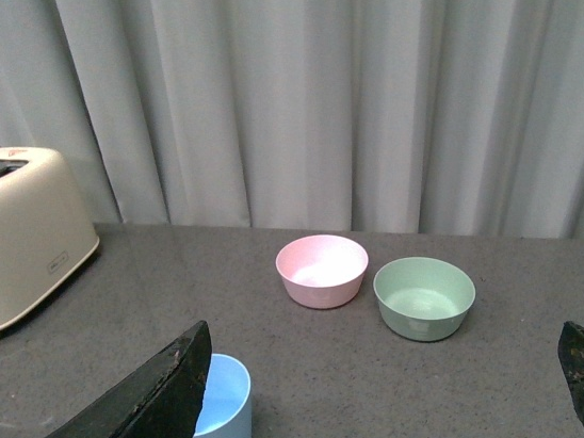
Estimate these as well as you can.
<question>When the cream toaster is dragged toward the photo's centre, which side of it trails, left or right?</question>
<answer>Left.</answer>
<question>Which side should I shove the cream toaster from, right or left, so it slides out of the frame across the more distant side edge?</question>
<answer>Left.</answer>
